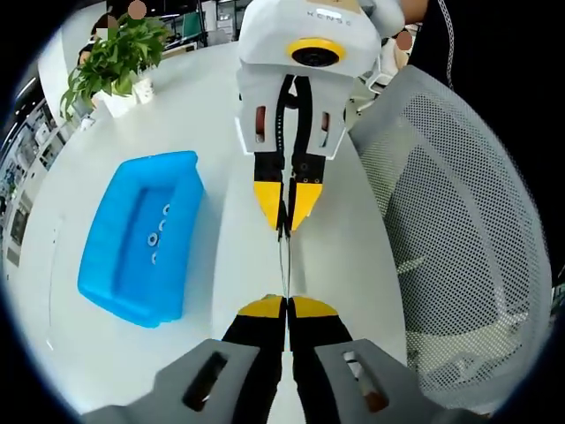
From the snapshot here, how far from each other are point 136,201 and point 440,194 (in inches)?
15.19

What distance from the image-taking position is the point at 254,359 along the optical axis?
0.154 feet

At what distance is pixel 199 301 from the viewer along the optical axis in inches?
5.65

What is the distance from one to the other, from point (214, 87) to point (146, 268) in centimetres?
44.8

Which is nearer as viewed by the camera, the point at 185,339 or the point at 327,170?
the point at 185,339

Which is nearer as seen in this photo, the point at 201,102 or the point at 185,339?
the point at 185,339

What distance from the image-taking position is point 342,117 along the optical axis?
12.3 centimetres

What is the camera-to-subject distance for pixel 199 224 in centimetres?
18.4

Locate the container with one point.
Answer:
(132, 296)

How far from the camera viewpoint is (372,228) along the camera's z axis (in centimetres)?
19.1

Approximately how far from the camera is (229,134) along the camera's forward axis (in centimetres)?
26.5

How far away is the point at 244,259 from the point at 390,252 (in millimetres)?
153

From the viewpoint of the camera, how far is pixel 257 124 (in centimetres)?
12.0

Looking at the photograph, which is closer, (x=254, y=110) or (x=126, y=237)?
(x=254, y=110)

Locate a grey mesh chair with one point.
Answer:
[458,221]

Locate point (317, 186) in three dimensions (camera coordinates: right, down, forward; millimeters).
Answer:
(24, -20, 141)

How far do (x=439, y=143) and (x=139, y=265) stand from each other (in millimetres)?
385

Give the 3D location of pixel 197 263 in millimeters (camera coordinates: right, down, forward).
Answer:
(-86, 50, 162)

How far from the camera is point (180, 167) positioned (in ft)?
0.575
